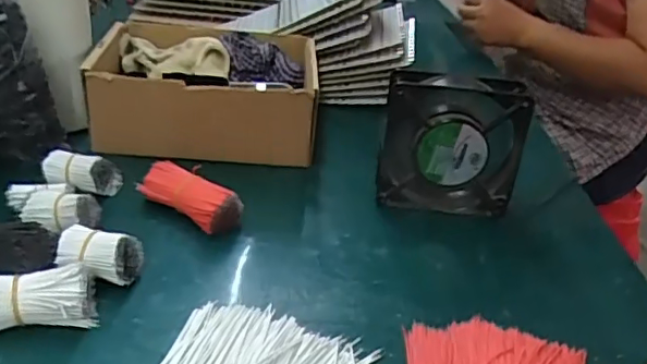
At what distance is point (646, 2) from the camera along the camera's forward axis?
1.010m

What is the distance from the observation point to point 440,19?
3.795 ft

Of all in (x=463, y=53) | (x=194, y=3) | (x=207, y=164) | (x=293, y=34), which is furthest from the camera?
(x=463, y=53)

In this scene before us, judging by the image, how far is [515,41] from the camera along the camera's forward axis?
1.076 metres

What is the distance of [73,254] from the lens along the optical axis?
0.418 metres

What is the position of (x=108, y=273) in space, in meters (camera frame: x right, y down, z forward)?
(-0.144, 0.061, 0.419)

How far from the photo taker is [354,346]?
403 mm

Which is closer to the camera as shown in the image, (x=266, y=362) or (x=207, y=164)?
(x=266, y=362)

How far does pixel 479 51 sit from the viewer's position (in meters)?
1.133

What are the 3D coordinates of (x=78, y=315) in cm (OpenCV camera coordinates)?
(-15.0, 8.2, 38.5)

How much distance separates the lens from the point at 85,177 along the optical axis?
1.666 feet

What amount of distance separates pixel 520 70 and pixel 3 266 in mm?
929

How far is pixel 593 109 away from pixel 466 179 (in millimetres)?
653

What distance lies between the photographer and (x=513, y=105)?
0.530 m

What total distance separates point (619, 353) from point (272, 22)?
742 millimetres

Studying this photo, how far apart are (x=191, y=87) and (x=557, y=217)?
35.1cm

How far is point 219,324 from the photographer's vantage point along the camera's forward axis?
39.4 centimetres

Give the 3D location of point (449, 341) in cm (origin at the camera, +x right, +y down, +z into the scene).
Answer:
(8.2, 10.4, 40.9)

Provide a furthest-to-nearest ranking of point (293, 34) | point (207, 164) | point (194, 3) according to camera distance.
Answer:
point (194, 3) → point (293, 34) → point (207, 164)

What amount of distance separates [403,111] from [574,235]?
0.610 feet

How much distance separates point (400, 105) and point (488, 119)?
76 mm

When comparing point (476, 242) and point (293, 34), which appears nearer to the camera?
point (476, 242)

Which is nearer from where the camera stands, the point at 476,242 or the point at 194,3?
the point at 476,242
